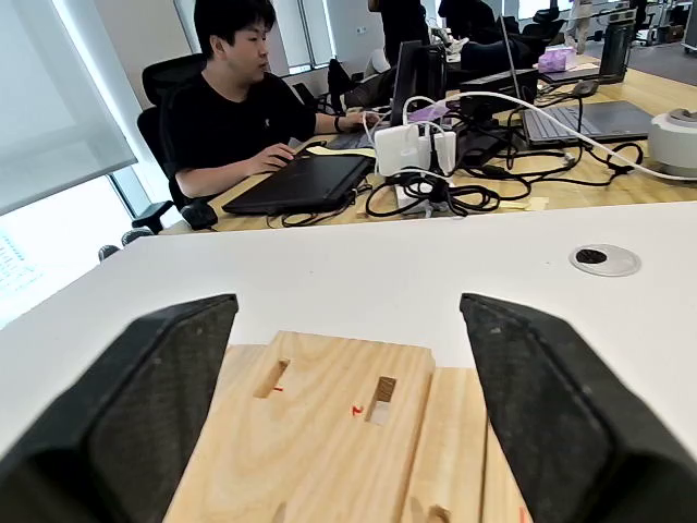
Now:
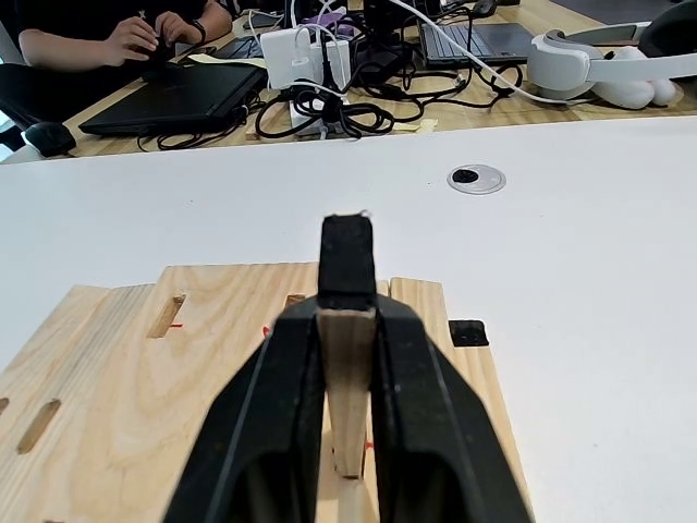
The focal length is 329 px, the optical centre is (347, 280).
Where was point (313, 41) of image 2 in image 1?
[421, 135]
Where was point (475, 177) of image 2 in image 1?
[603, 257]
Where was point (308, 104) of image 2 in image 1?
[416, 187]
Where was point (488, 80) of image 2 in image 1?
[602, 158]
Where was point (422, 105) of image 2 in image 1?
[528, 183]
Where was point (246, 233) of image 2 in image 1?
[360, 305]
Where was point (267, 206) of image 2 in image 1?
[378, 280]
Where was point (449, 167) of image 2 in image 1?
[570, 246]
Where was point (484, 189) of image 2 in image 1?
[615, 271]
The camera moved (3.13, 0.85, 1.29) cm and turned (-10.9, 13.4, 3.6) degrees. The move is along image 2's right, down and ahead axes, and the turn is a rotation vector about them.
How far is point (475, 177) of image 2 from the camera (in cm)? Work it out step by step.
Match in image 1: (603, 257)
Lens distortion: small
With the camera's turn undone = (603, 257) rotated by (10.9, -13.4, -3.6) degrees = (499, 187)
Disparity in x = 499 - 475 = 24 px
Pixels from centre = 499 - 347 = 152 px
Depth = (focal length · move right - pixels from centre · move ahead) / disparity = (329 · 3.13 - 152 · 1.29) / 24 = (1029.77 - 196.08) / 24 = 833.69 / 24 = 34.7 cm
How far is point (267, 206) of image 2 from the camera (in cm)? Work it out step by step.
Match in image 1: (378, 280)
Lens distortion: small
With the camera's turn undone = (378, 280) rotated by (10.9, -13.4, -3.6) degrees = (298, 217)
Disparity in x = 298 - 267 = 31 px
Pixels from centre = 298 - 347 = -49 px
Depth = (focal length · move right - pixels from centre · move ahead) / disparity = (329 · 3.13 - (-49) · 1.29) / 31 = (1029.77 - (-63.21)) / 31 = 1092.98 / 31 = 35.3 cm
